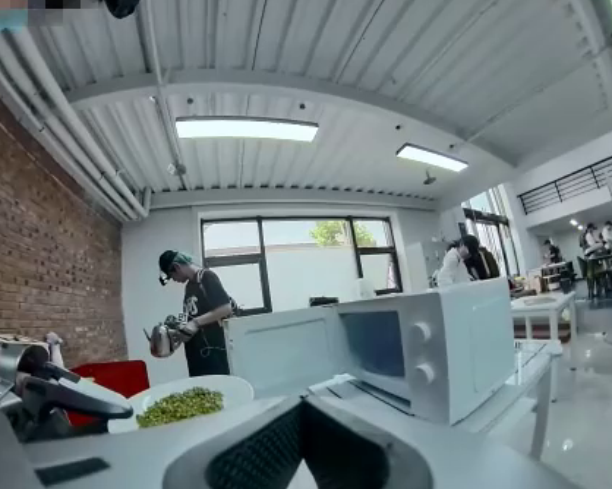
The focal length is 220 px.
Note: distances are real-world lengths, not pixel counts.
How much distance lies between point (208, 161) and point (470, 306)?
2.484 m

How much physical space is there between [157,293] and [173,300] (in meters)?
0.215

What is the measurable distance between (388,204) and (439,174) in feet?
2.886

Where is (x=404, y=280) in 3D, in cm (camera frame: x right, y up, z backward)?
(156.4, -53.3, -326.9)

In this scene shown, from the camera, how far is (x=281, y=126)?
1544mm

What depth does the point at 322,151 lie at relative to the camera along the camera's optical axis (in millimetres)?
2356

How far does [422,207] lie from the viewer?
141.54 inches

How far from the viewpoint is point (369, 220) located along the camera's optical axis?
3548 mm

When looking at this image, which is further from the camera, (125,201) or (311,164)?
(311,164)

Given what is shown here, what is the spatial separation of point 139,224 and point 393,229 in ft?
12.041

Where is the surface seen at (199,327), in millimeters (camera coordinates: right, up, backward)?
(-581, -435, -1063)

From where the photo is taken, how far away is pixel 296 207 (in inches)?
118.91

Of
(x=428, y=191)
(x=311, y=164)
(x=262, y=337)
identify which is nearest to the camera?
(x=262, y=337)

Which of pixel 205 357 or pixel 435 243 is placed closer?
pixel 205 357

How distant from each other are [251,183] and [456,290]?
2753 millimetres

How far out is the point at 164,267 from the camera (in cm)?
117.8

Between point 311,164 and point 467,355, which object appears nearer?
point 467,355

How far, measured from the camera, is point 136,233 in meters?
2.336

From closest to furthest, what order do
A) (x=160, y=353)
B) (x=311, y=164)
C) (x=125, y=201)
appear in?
(x=160, y=353)
(x=125, y=201)
(x=311, y=164)

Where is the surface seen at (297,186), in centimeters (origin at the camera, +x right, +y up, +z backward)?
(-10.7, 78.5, -298.6)

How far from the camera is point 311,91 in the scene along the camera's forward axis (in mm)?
1427

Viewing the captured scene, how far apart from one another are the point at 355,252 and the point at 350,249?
8.3 cm

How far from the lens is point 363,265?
10.714ft
